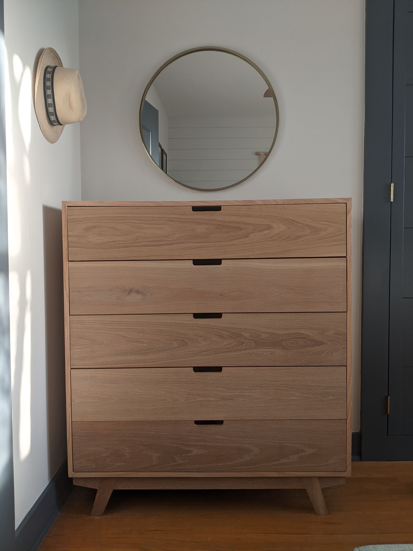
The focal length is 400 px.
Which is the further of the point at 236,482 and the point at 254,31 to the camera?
the point at 254,31

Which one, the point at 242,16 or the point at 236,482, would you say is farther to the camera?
the point at 242,16

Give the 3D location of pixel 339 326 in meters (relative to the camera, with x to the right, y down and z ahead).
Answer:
(0.49, 0.19, 1.49)

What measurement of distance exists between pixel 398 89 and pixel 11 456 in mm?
2141

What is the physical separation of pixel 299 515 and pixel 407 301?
1073 mm

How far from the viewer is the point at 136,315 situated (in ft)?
4.88

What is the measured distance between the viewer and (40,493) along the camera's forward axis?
4.76 feet

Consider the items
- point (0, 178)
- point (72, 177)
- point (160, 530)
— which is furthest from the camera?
point (72, 177)

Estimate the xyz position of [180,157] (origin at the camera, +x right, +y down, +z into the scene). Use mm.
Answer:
(-123, -560, 1908)

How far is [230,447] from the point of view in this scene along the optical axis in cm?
150

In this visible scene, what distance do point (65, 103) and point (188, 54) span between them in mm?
720

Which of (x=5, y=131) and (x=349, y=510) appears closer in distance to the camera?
(x=5, y=131)

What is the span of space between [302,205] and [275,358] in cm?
58

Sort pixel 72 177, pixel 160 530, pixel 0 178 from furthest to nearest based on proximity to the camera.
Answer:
1. pixel 72 177
2. pixel 160 530
3. pixel 0 178

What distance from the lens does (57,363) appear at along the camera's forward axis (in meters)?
1.66

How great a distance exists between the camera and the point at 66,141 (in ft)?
5.70

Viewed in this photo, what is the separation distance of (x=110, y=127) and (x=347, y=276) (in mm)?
1291

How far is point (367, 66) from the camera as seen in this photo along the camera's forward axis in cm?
186

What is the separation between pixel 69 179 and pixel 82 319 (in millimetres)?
674

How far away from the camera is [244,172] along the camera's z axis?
1.91 meters

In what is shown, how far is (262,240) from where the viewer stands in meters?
1.48

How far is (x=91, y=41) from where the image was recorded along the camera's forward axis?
6.23 feet

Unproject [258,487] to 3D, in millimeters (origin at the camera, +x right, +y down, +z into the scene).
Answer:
(198, 810, 1532)
